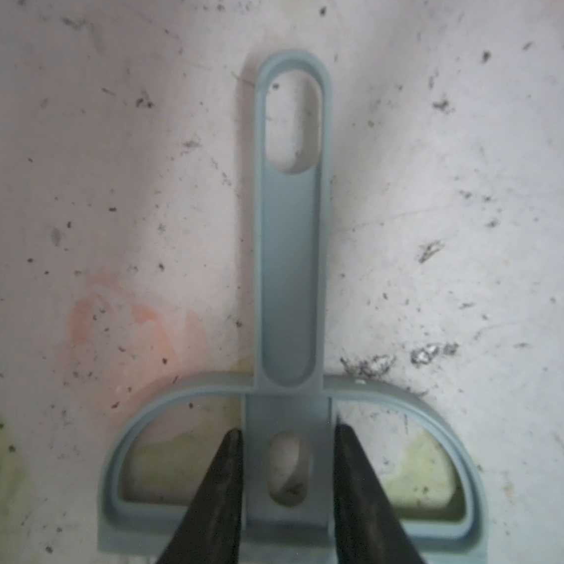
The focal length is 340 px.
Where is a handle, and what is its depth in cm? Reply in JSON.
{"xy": [289, 196], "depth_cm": 8.7}
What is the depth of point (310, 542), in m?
0.09
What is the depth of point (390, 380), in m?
0.09
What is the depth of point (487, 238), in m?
0.09
